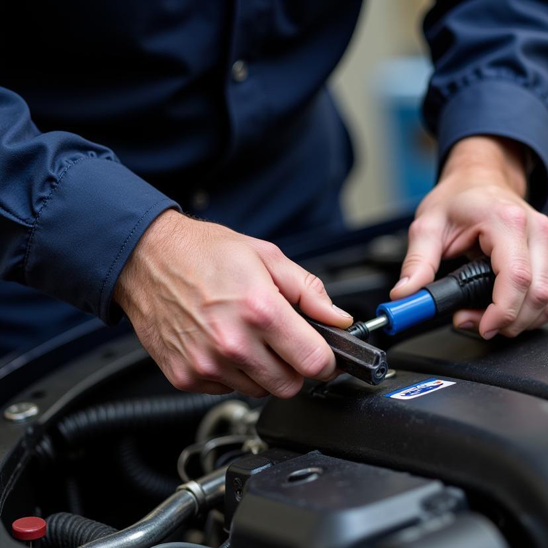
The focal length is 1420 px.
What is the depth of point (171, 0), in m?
1.307
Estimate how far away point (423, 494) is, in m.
0.831
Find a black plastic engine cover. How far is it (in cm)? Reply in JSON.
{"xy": [490, 470], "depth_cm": 85.8}
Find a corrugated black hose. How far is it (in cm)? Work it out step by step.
Location: (126, 419)
Endpoints: (32, 444), (240, 395)
Span in the image = sqrt((240 - 32)**2 + (444 - 395)**2) = 214 px
Physical span ~ 17.5 cm
Depth = focal length * physical span / span in the image = 1420 * 17.5 / 214 = 116.1 cm
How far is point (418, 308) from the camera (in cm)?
105.3
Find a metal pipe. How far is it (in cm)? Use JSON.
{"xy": [151, 524], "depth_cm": 95.6}
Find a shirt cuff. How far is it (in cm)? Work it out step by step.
Location: (90, 233)
Endpoints: (57, 297), (122, 165)
Span in the image = sqrt((122 - 57)**2 + (297 - 165)**2) = 147 px
Physical span ~ 10.7 cm
Depth = focal length * physical span / span in the image = 1420 * 10.7 / 147 = 103.4 cm
